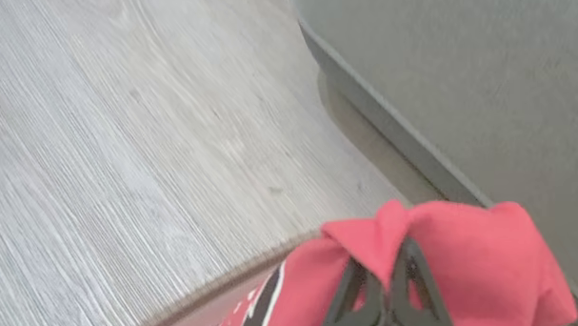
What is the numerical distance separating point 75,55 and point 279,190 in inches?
11.18

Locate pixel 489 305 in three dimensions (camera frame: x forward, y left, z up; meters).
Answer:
(0.101, -0.046, -0.033)

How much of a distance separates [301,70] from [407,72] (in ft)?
0.796

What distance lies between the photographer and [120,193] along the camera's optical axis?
50.4 cm

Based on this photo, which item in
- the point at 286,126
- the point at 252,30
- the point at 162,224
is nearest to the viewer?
the point at 162,224

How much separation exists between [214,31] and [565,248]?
492mm

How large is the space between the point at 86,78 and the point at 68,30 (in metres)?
0.079

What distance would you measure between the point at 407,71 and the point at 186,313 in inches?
9.70

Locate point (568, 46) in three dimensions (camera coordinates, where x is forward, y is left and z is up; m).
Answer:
(0.261, -0.168, 0.073)

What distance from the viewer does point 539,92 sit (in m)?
0.287

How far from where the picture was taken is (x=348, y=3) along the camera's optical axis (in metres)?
0.408

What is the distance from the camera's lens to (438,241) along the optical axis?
0.329ft

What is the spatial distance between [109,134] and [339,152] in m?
0.240

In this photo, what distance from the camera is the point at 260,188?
1.687 feet

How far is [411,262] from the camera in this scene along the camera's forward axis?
3.55 inches

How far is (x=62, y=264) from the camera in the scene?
1.516ft

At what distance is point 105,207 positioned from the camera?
19.48 inches

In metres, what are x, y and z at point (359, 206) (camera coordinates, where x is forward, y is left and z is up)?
(0.505, -0.075, -0.046)

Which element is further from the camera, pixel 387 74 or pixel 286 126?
pixel 286 126

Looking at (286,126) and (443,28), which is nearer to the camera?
(443,28)

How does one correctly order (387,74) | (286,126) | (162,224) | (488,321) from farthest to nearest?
(286,126), (162,224), (387,74), (488,321)

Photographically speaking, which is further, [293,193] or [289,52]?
[289,52]

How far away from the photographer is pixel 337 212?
1.637 feet
